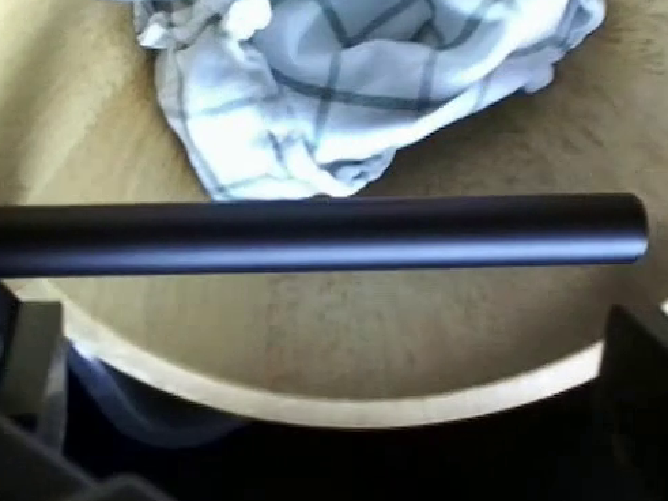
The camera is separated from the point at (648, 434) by 15.6 cm.
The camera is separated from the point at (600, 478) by 41.4 cm.
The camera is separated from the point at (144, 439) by 43.7 cm.
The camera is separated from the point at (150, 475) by 43.7 cm.
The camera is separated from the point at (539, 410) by 44.5 cm.
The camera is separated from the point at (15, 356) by 13.0 cm.
